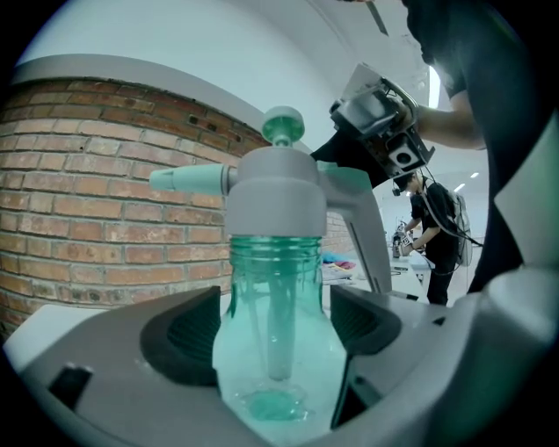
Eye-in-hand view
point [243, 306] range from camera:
60 millimeters
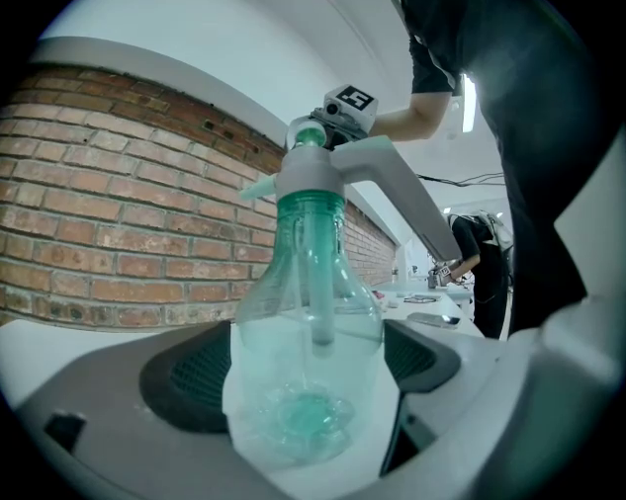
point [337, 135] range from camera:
206 millimeters
